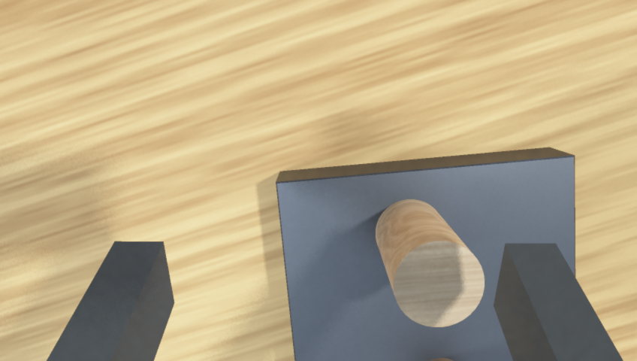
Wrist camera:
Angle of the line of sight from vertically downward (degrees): 11 degrees
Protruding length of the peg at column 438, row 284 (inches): 1.9 inches
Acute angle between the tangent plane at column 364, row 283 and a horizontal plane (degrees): 0 degrees
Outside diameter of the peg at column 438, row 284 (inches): 0.9 inches
